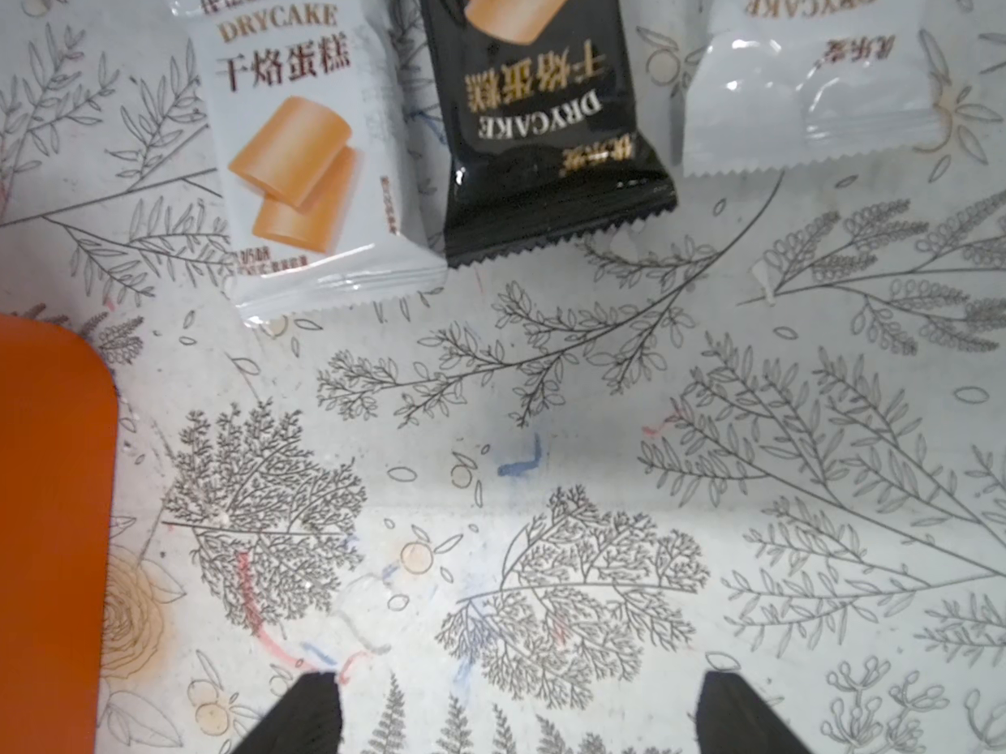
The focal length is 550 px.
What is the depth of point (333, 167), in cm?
12.8
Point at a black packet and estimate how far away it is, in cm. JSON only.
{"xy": [539, 186], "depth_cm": 12.4}
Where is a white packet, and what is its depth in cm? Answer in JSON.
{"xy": [810, 85], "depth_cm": 12.0}
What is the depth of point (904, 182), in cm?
13.2
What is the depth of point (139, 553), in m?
0.161
